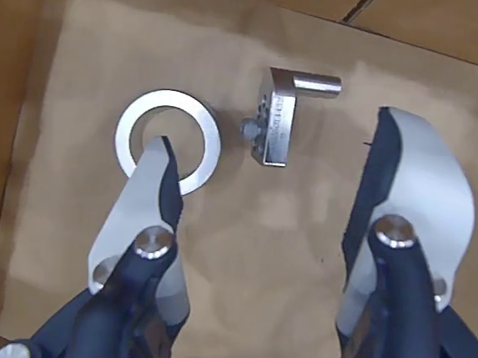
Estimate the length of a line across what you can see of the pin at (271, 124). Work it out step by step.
Real span: about 4.4 cm
Opposite edges: (251, 152), (309, 73)
Span in pixels = sqrt((309 - 251)^2 + (152 - 73)^2) = 98 px
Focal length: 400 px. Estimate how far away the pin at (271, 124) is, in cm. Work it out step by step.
Distance = focal length * real span / span in pixels = 400 * 4.4 / 98 = 18.0 cm
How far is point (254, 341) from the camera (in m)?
0.206
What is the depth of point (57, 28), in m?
0.195
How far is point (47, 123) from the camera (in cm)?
20.1
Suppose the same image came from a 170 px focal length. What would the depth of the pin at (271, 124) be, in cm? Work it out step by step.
Distance = focal length * real span / span in pixels = 170 * 4.4 / 98 = 7.6 cm
